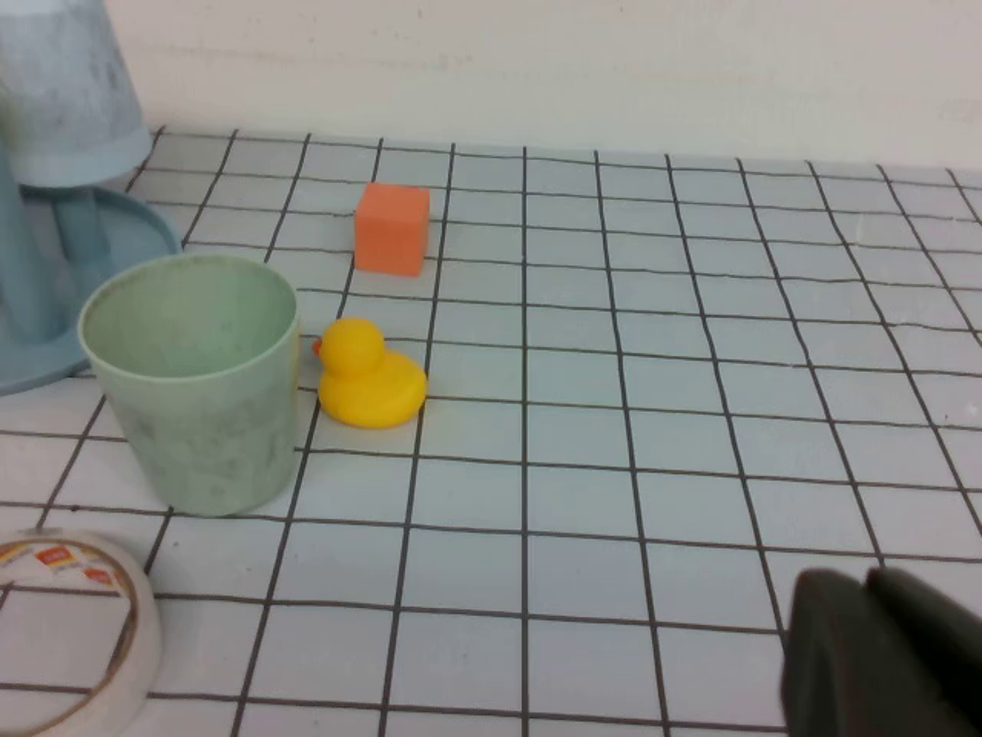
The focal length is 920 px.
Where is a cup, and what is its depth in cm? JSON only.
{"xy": [189, 338], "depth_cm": 38.5}
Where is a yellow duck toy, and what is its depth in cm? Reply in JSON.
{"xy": [373, 387], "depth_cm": 41.0}
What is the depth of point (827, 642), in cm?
9.5
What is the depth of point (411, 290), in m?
0.498
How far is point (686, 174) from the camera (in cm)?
60.9
